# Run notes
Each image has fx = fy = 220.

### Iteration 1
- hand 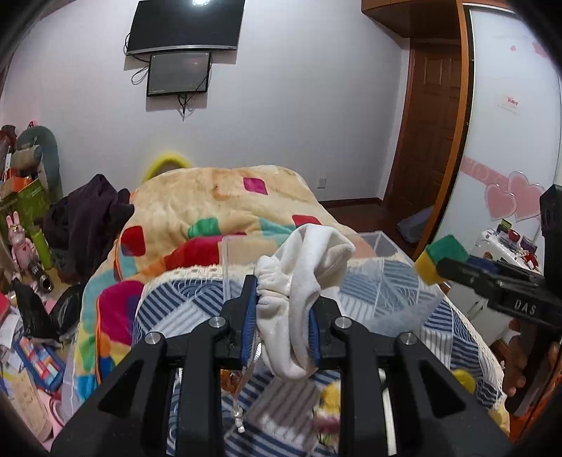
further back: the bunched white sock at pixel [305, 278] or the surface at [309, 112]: the surface at [309, 112]
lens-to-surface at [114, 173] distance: 4 ft
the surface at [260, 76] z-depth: 4 ft

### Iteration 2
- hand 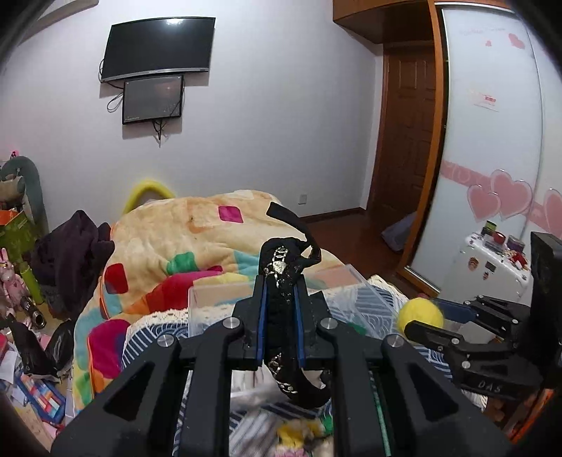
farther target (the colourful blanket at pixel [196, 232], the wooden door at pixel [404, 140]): the wooden door

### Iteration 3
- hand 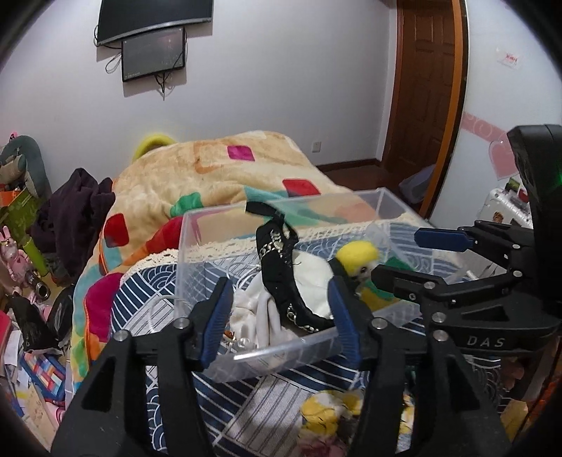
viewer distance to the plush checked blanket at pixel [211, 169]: 2 ft
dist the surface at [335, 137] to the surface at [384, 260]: 6 ft

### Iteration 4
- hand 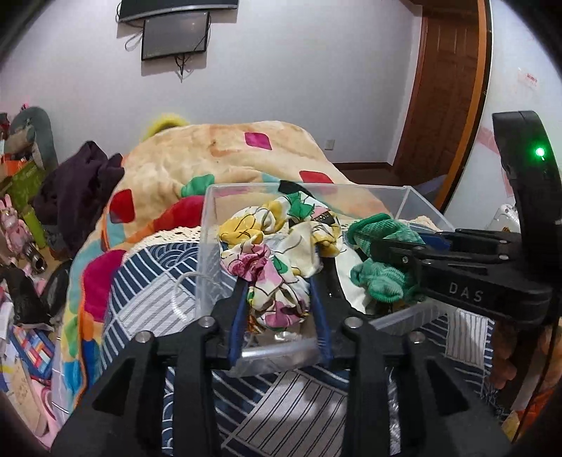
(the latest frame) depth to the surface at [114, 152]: 3 ft
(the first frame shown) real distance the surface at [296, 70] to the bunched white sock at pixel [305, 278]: 5 ft

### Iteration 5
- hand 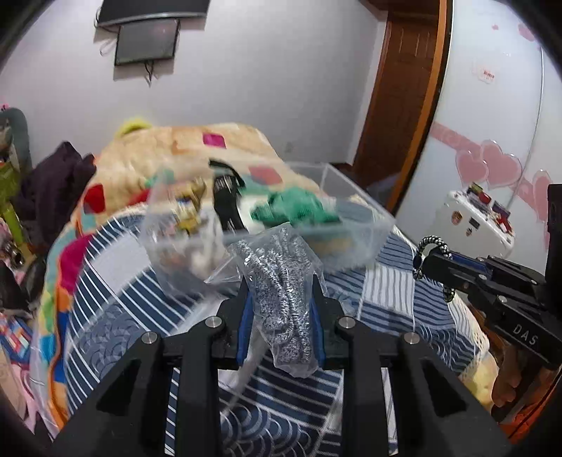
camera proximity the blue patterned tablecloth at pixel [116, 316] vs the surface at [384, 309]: the blue patterned tablecloth at pixel [116, 316]
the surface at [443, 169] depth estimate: 3 ft

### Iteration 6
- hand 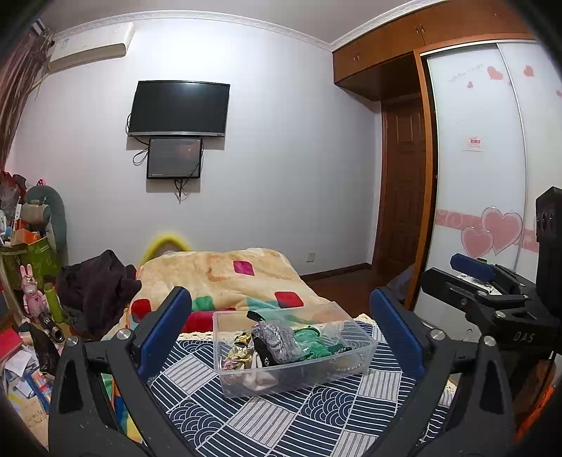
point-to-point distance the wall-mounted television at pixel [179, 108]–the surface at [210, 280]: 4 ft
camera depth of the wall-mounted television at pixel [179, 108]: 4 ft
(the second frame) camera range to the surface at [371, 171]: 7 ft
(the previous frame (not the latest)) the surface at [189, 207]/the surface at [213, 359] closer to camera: the surface at [213, 359]
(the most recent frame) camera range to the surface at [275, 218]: 6 ft
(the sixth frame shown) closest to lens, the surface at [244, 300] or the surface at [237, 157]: the surface at [244, 300]
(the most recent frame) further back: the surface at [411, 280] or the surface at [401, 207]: the surface at [401, 207]
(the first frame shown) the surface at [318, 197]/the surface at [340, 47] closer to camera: the surface at [340, 47]
